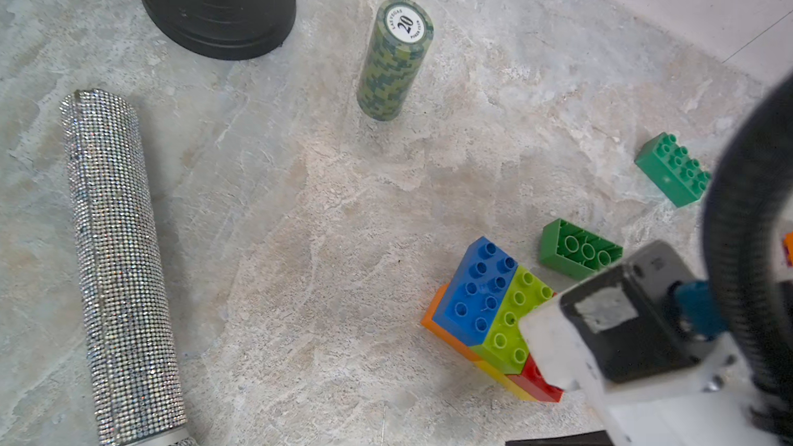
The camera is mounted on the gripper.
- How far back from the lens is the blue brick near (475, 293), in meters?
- approx. 0.224 m
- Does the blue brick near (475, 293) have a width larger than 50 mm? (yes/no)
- no
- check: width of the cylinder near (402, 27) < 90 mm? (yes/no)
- yes
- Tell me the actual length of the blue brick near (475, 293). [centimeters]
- approx. 6.2 cm
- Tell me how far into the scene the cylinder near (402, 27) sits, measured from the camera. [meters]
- approx. 0.227 m
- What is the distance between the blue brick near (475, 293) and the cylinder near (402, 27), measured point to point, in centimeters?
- approx. 16.8 cm
